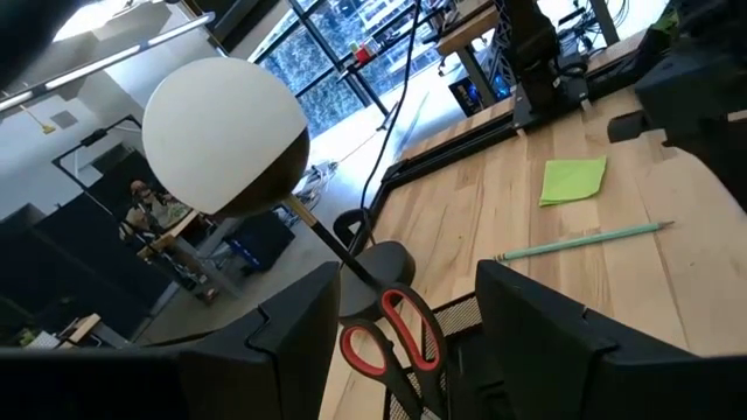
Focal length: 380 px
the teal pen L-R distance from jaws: 243 millimetres right.
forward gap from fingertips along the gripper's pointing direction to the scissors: 126 millimetres.
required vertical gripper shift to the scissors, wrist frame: 153 millimetres down.
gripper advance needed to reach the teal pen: 255 millimetres.
